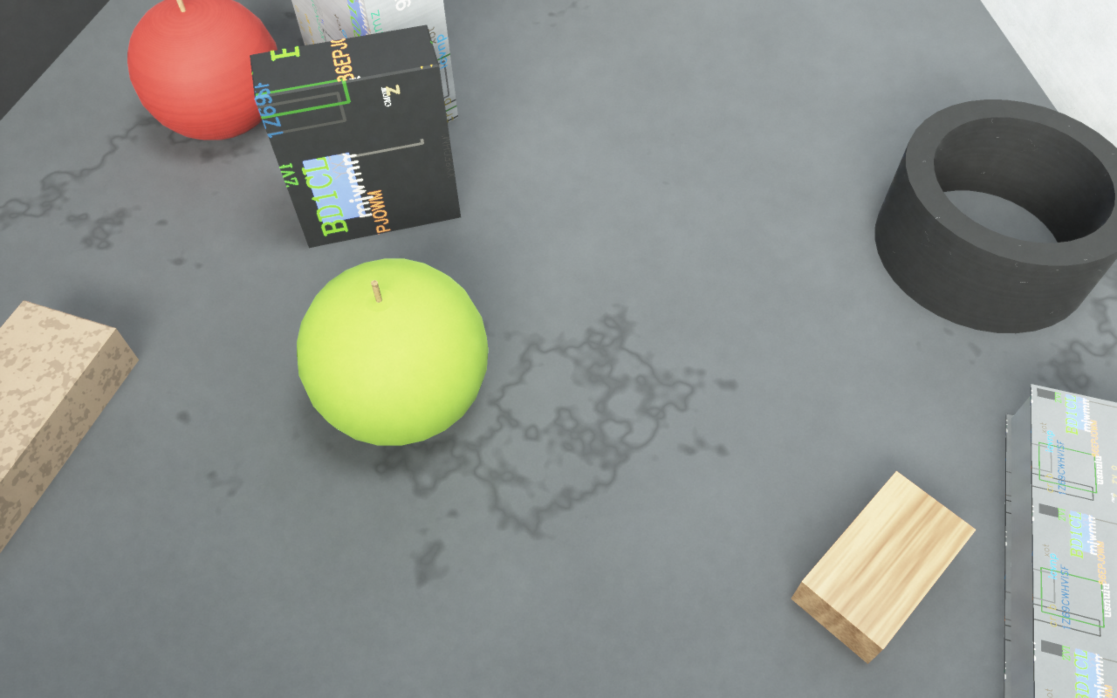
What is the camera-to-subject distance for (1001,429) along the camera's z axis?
14.81 inches

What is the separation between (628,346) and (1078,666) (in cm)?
20.5

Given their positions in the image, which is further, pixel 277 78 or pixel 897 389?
pixel 897 389

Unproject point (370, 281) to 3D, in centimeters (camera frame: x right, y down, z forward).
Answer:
(-7.1, -2.5, 33.6)

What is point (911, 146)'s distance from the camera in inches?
15.85

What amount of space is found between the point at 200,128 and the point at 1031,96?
44.1 cm

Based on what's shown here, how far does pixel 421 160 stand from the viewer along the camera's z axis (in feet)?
1.33

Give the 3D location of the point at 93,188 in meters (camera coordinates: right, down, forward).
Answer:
(-0.237, -0.082, 0.458)

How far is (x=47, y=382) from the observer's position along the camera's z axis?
0.36m

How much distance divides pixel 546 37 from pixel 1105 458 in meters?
0.36

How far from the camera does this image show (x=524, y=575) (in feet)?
1.12

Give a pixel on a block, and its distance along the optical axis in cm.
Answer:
(882, 566), 32.4 cm

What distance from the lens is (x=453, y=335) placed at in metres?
0.33

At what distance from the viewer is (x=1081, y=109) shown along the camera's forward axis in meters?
0.47

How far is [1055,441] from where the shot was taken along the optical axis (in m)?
0.34

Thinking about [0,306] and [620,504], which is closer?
[620,504]

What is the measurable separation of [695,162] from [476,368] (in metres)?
0.19
